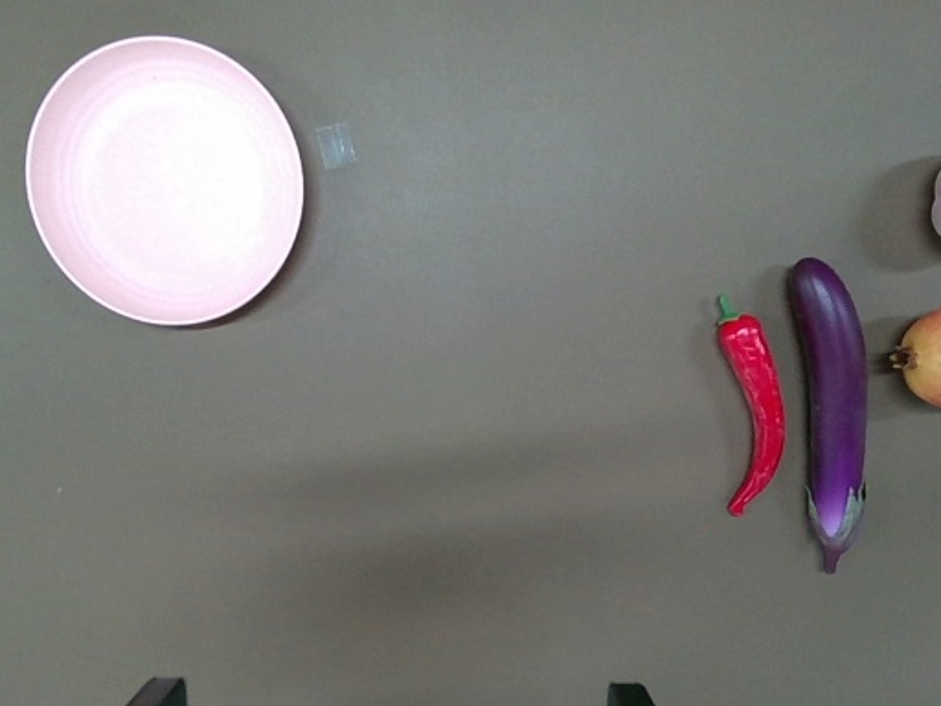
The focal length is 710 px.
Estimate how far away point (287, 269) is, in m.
0.54
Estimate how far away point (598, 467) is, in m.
0.57
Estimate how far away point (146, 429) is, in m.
0.56
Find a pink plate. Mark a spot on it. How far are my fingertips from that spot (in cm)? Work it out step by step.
Where the fingertips would meet: at (400, 696), depth ≈ 16.4 cm
Pink plate: at (166, 177), depth ≈ 51.9 cm
Forward = object depth - fingertip depth = 51.9 - 16.4 = 35.5 cm
Right of the fingertips ≈ -19.4 cm
Down from the fingertips ≈ -24.5 cm
Straight-line distance = √(forward² + right² + down²) = √(35.5² + (-19.4)² + (-24.5)²) = 47.3 cm
